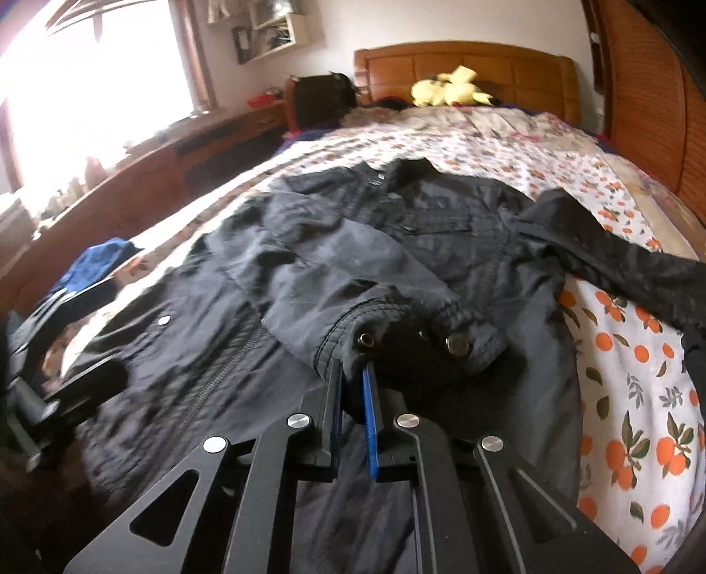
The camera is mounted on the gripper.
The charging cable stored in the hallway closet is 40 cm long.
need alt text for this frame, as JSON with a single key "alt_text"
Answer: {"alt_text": "Black robot gripper at the sleeve cuff of a dark jacket spread on a bed with orange-fruit print bedding, near a bright window."}
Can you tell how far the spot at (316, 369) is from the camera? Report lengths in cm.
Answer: Approximately 16.6 cm.
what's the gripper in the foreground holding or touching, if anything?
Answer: It's at the cuff of the dark jacket's sleeve.
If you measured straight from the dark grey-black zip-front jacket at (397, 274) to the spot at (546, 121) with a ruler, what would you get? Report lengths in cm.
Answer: Approximately 144.5 cm.
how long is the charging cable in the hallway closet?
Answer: 40 cm
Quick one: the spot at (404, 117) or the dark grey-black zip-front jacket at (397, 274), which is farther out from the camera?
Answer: The spot at (404, 117).
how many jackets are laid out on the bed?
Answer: There is one jacket on the bed.
